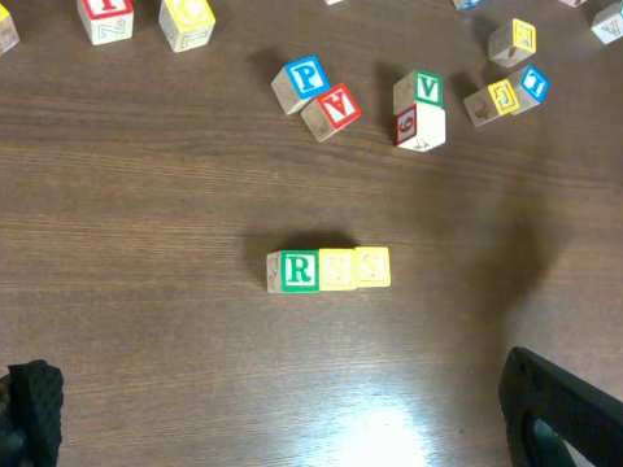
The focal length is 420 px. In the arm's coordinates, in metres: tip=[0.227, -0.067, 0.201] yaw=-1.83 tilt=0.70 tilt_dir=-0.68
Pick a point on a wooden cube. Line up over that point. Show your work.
Wooden cube: pixel (332, 110)
Where the gripper would land: (164, 331)
Gap right in the image ≈ 0.119 m
Gap up in the image ≈ 0.172 m
Image right, in the arm's axes = (cos(yaw), sin(yaw)) = (cos(-1.83), sin(-1.83)) = (-0.256, -0.967)
Image up, in the arm's axes = (-sin(yaw), cos(yaw)) = (0.967, -0.256)
Move = gap right · image right + gap up · image up = 0.119 · (-0.256, -0.967) + 0.172 · (0.967, -0.256) = (0.136, -0.159) m
New position = tip + move = (0.227, -0.067) + (0.136, -0.159) = (0.363, -0.226) m
Distance to move = √(0.136² + (-0.159)²) = 0.209 m
Already lined up (within 0.02 m)? 0.209 ≥ 0.02, so no
